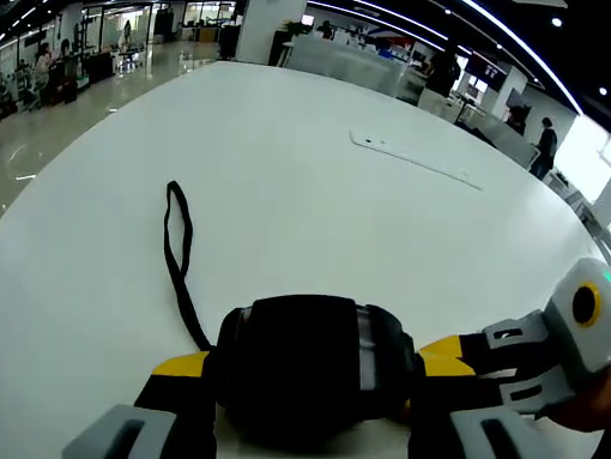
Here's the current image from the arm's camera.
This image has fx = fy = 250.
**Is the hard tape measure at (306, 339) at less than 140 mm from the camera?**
Yes

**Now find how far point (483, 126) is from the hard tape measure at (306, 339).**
A string stretched from the hard tape measure at (306, 339) to point (483, 126) would measure 1964 mm.

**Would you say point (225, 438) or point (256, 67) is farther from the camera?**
Looking at point (225, 438) and point (256, 67), the one further back is point (256, 67).

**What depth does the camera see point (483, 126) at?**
The distance between the lens and point (483, 126) is 1369 mm.

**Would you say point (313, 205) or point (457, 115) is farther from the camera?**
Measured from the camera, the farther of point (313, 205) and point (457, 115) is point (457, 115).

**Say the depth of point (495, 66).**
The estimated depth of point (495, 66) from the camera is 2237 mm.

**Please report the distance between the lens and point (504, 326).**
The camera is separated from point (504, 326) by 135 mm.

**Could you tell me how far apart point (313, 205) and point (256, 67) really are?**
Measured point to point, point (313, 205) and point (256, 67) are 750 mm apart.

